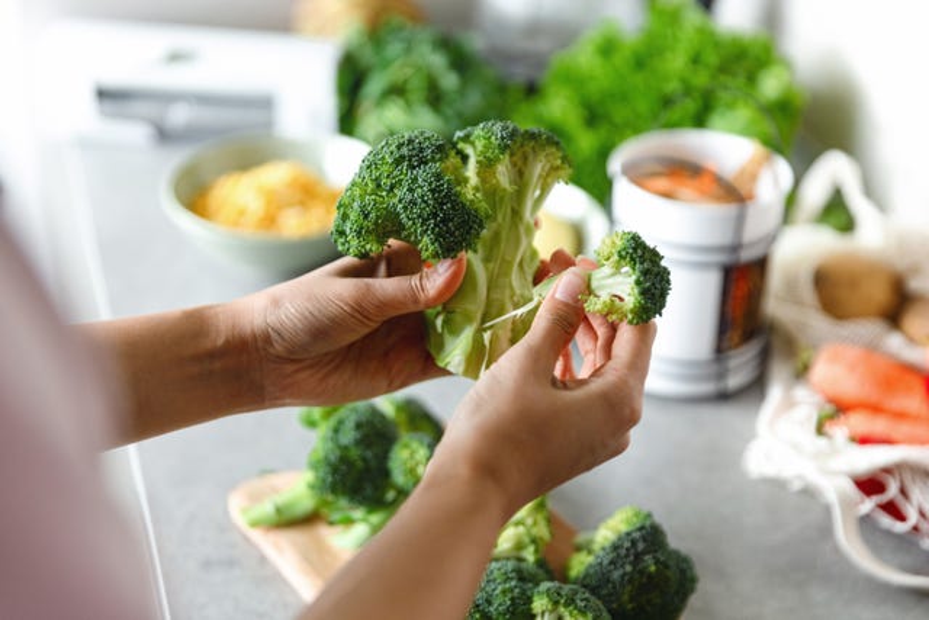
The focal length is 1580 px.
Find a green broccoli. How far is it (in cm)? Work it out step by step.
Location: (460, 219)
Edges: (437, 135), (486, 365)
Size in the image = √((486 − 437)² + (365 − 135)²) = 235 px
Actual size ≈ 15.4 cm
Depth = focal length × actual size ÷ size in the image = 1580 × 15.4 ÷ 235 = 103.5 cm
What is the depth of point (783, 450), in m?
1.204
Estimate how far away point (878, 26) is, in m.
1.503
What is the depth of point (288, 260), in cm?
137.8
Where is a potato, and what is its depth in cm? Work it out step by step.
Location: (858, 286)
Edges: (813, 276), (905, 296)
Size in the image = √((905 − 813)² + (296 − 276)²) = 94 px
Actual size ≈ 7.8 cm
Depth = focal length × actual size ÷ size in the image = 1580 × 7.8 ÷ 94 = 131.1 cm
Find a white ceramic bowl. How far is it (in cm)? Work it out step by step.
Location: (244, 157)
Edges: (167, 215), (353, 174)
Size in the image = √((353 − 167)² + (215 − 174)²) = 190 px
Actual size ≈ 17.5 cm
Depth = focal length × actual size ÷ size in the image = 1580 × 17.5 ÷ 190 = 145.5 cm
